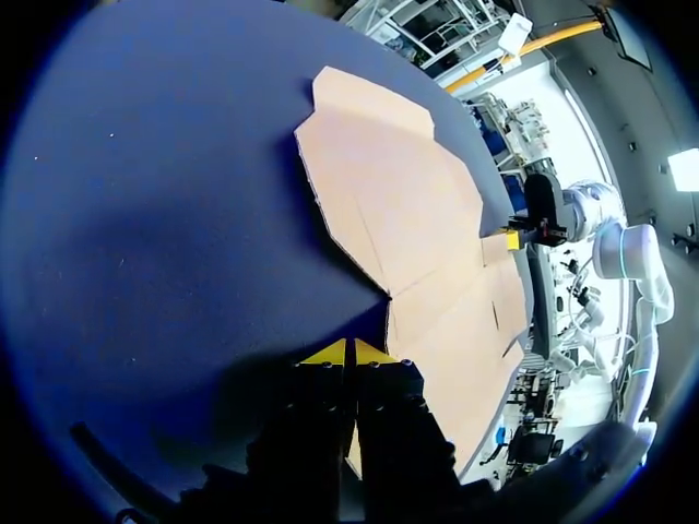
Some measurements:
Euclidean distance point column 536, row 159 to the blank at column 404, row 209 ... 192.0 inches
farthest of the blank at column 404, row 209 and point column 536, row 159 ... Point column 536, row 159
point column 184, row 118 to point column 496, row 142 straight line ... 183.6 inches
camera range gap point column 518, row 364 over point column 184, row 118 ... 6.9 inches
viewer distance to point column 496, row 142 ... 128.1 inches
